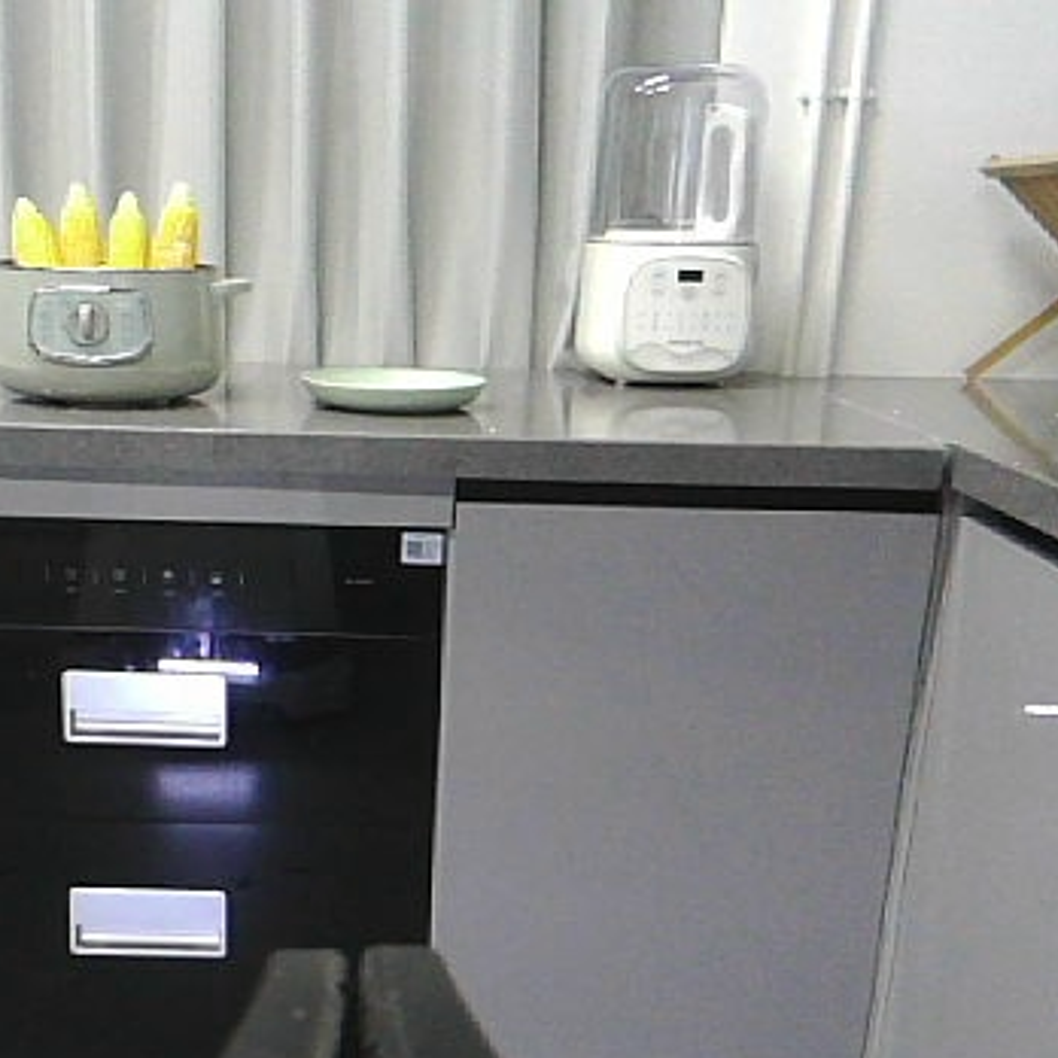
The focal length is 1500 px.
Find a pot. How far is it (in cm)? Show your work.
Position in the image: (86, 335)
Edges: (101, 403), (103, 269)
Apparent size = sqrt((103 - 101)^2 + (403 - 269)^2) = 134 px
Physical size: about 12.6 cm
Depth = focal length * physical size / apparent size = 1500 * 12.6 / 134 = 141.0 cm
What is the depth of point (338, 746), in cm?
149.6
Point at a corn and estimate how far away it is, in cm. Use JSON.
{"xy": [126, 226], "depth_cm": 161.8}
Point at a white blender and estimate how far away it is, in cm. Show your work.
Position in the image: (667, 296)
Edges: (661, 380), (678, 67)
Apparent size = sqrt((678 - 661)^2 + (380 - 67)^2) = 313 px
Physical size: about 35.6 cm
Depth = focal length * physical size / apparent size = 1500 * 35.6 / 313 = 170.6 cm
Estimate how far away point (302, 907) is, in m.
1.552
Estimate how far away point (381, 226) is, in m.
1.922
